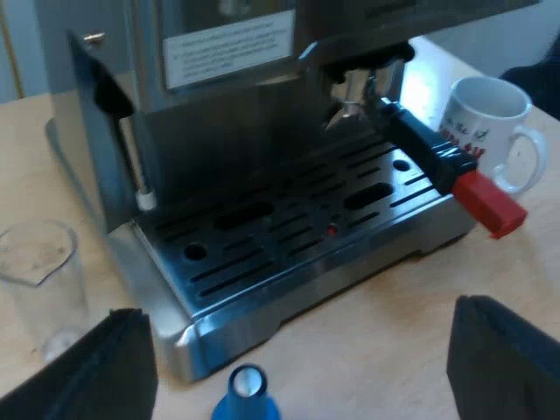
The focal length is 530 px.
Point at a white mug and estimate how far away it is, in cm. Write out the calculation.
Location: (486, 127)
Endpoints: (454, 83), (542, 172)
Size in pixels = sqrt((542 - 454)**2 + (172 - 83)**2) = 125 px
True size ~ 12.7 cm
Depth = focal length * true size / size in pixels = 530 * 12.7 / 125 = 53.8 cm
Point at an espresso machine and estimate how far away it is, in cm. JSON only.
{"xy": [219, 114], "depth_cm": 42.3}
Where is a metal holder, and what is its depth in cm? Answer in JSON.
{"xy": [354, 92], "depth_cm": 40.0}
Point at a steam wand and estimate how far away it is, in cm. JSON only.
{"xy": [140, 175], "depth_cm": 39.9}
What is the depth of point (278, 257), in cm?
42.4
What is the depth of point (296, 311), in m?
0.424
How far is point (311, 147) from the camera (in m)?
0.515
